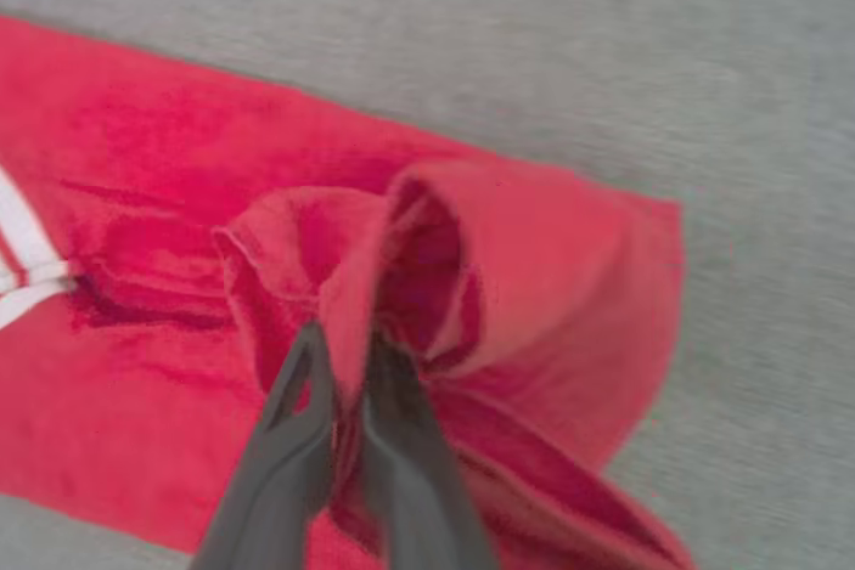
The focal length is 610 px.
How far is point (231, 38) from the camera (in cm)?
19.5
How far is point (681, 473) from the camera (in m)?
0.165
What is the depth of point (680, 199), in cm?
16.8
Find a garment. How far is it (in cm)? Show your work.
Position in the image: (110, 370)
Edge pixels: (157, 543), (285, 88)
Size in pixels = √((285 − 157)² + (543 − 88)²) = 473 px
Real size ≈ 15.3 cm
Distance from the camera = focal length × real size / size in pixels = 610 × 15.3 / 473 = 19.7 cm
